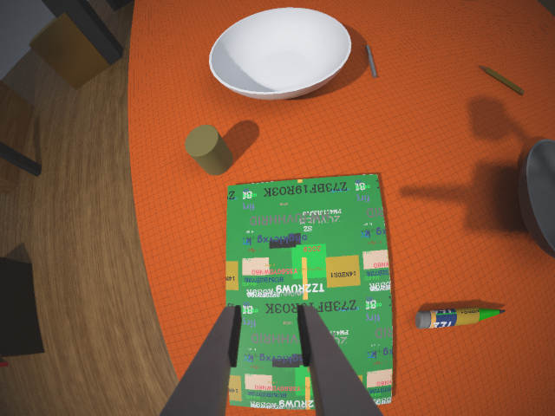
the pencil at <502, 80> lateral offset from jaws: right 35.0 centimeters
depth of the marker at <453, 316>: 19.8 centimeters
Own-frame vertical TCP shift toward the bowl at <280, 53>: up
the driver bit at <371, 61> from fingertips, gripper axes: right 13.7 centimeters, up 15.8 centimeters and forward 27.2 centimeters
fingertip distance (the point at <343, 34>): 33.0 centimeters
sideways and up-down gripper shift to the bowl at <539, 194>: right 33.6 centimeters and up 1.4 centimeters
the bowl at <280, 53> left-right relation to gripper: right
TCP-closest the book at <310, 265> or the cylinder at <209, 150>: the book
